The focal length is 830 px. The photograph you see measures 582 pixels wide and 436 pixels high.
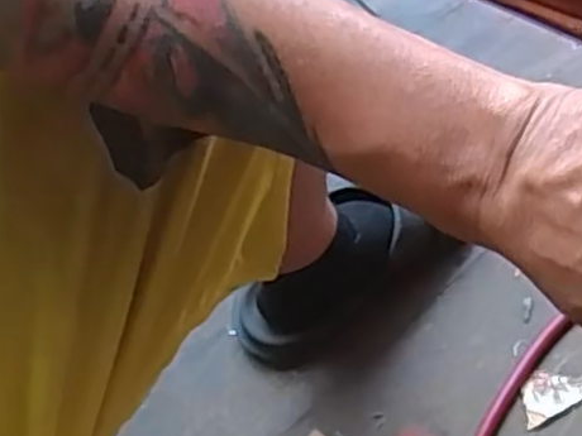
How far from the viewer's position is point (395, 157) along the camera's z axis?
0.922 ft

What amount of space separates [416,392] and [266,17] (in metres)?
0.545

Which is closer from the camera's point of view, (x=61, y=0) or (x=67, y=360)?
(x=61, y=0)

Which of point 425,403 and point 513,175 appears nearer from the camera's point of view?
point 513,175

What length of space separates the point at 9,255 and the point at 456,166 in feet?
0.611

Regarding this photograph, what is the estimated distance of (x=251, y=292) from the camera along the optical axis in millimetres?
775

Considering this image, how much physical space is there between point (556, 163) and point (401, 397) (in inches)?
21.23

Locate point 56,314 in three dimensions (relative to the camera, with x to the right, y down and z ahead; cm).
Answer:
(-9.5, 3.9, 34.9)

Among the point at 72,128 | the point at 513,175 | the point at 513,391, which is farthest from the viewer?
the point at 513,391

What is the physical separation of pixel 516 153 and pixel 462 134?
19 mm

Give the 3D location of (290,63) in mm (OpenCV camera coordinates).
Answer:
(0, -52, 285)

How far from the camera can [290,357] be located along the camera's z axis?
2.539 ft

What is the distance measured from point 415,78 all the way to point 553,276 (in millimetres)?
80

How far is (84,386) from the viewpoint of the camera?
35.4 cm

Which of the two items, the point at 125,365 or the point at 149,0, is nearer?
the point at 149,0

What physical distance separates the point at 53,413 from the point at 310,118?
6.43 inches

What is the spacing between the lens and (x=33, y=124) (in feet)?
1.129

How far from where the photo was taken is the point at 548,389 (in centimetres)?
74.3

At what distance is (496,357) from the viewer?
76.6 cm

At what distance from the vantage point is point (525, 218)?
26.5cm

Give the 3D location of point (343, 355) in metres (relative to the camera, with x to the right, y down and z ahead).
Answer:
(0.049, 0.129, 0.775)

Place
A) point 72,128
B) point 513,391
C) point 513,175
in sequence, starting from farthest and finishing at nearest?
point 513,391, point 72,128, point 513,175

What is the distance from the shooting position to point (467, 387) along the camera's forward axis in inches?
29.88
